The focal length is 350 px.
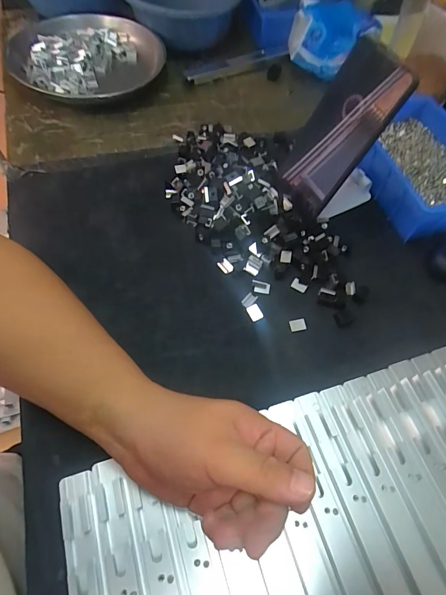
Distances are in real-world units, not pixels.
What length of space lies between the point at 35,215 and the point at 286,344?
1.073 ft

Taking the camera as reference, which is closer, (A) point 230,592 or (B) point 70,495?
(A) point 230,592

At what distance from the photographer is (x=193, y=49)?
66.9cm

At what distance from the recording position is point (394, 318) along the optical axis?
0.363m

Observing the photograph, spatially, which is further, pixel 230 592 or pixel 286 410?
pixel 286 410

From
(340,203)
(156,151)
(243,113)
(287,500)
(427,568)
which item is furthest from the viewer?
(243,113)

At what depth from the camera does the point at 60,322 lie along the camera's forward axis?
273 millimetres

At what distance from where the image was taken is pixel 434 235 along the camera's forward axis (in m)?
0.414

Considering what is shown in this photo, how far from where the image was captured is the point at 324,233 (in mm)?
401

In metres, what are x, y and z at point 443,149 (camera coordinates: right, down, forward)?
(0.299, -0.198, 0.471)

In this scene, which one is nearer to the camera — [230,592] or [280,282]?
[230,592]

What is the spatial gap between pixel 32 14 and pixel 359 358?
0.845 meters

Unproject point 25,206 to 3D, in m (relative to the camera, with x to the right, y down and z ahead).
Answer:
(-0.230, -0.104, 0.429)

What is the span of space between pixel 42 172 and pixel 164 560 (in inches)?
18.06

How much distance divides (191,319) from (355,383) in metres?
0.175

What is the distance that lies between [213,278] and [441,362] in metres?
0.251

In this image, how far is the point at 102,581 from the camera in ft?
0.755

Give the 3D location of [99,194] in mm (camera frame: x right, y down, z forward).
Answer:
(-151, -125, 447)

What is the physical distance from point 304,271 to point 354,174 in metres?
0.162

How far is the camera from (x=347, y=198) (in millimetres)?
448

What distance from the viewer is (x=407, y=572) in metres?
0.227

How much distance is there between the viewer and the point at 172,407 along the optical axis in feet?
0.752

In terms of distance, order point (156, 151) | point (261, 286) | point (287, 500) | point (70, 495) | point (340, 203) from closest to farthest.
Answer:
point (287, 500), point (70, 495), point (261, 286), point (340, 203), point (156, 151)
